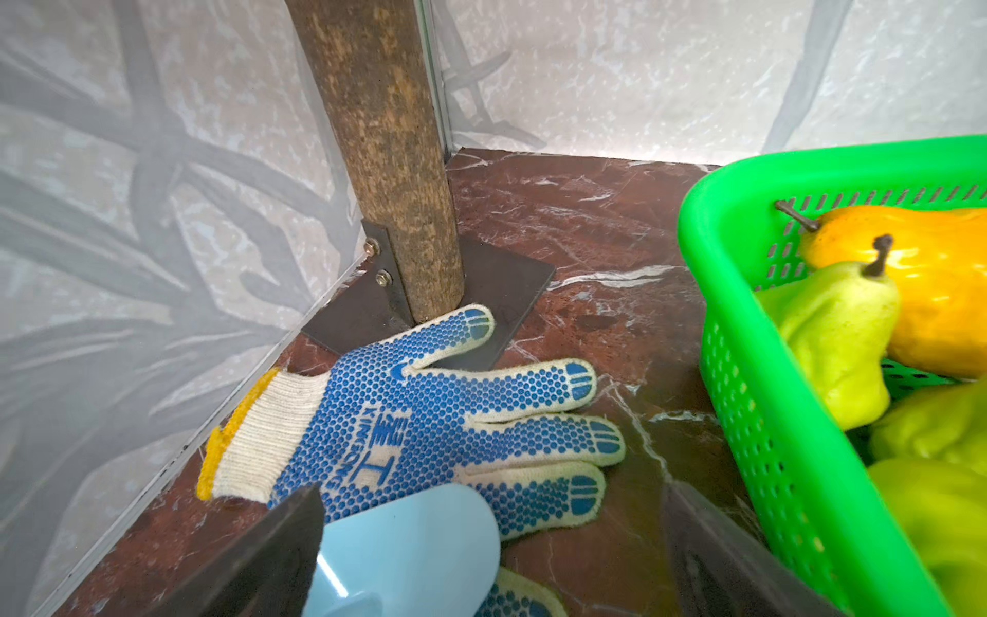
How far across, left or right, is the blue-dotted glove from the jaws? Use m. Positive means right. -0.036
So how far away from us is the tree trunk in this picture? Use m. 0.167
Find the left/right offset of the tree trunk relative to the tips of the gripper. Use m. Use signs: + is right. -0.051
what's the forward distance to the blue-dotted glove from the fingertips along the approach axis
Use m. 0.082
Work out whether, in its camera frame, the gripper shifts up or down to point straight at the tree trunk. up
